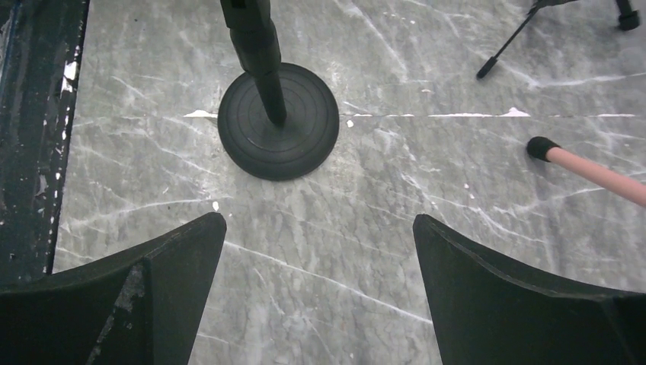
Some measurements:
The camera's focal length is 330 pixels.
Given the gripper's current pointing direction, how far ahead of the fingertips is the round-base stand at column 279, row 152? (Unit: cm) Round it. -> roughly 12 cm
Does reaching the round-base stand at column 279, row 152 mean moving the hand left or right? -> left
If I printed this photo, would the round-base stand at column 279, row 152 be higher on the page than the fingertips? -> yes
